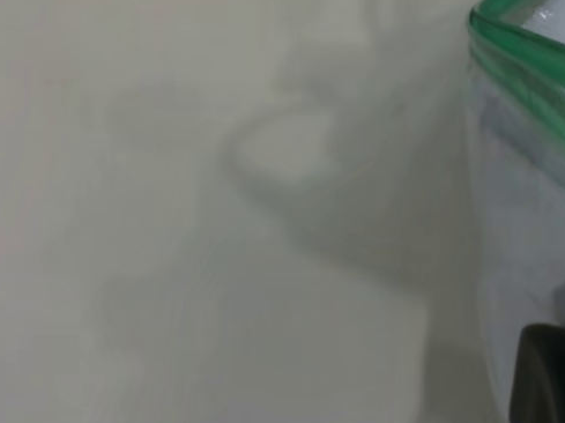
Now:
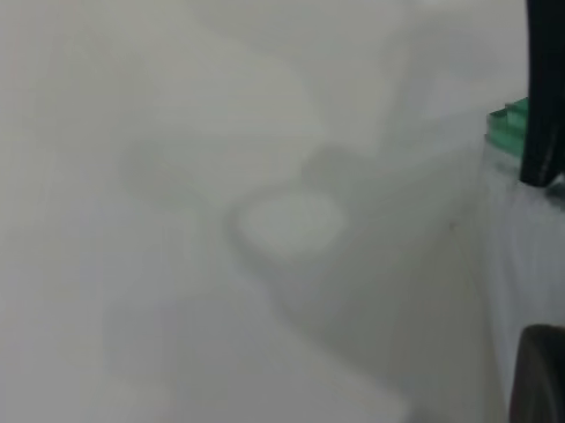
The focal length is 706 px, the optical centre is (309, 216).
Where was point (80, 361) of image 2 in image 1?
[26, 305]
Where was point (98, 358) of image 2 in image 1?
[45, 300]
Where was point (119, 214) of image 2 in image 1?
[48, 149]
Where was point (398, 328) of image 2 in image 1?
[352, 227]
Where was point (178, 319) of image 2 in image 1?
[123, 249]
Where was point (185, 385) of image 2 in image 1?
[138, 314]
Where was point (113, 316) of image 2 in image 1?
[55, 255]
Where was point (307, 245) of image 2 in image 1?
[250, 156]
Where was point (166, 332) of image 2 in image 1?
[113, 264]
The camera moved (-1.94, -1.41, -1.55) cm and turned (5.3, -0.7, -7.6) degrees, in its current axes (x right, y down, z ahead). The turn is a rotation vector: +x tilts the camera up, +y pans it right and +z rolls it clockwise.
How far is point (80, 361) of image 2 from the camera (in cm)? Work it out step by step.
Same point in image 1: (26, 305)
Lens distortion: small
Corrected for the turn = (26, 305) rotated by (-5.3, 0.7, 7.6) degrees = (18, 333)
Shift in x = 18 - 80 = -62 px
Pixels from centre = 18 - 309 = -291 px
Depth = (focal length × move right - pixels from centre × move ahead) / shift = (706 × (-1.94) - (-291) × (-1.55)) / (-62) = (-1369.64 - 451.05) / (-62) = -1820.69 / (-62) = 29.4 cm
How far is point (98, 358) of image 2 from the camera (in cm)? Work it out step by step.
Same point in image 1: (45, 300)
Lens distortion: small
Corrected for the turn = (45, 300) rotated by (-5.3, 0.7, 7.6) degrees = (38, 331)
Shift in x = 38 - 98 = -60 px
Pixels from centre = 38 - 309 = -271 px
Depth = (focal length × move right - pixels from centre × move ahead) / shift = (706 × (-1.94) - (-271) × (-1.55)) / (-60) = (-1369.64 - 420.05) / (-60) = -1789.69 / (-60) = 29.8 cm
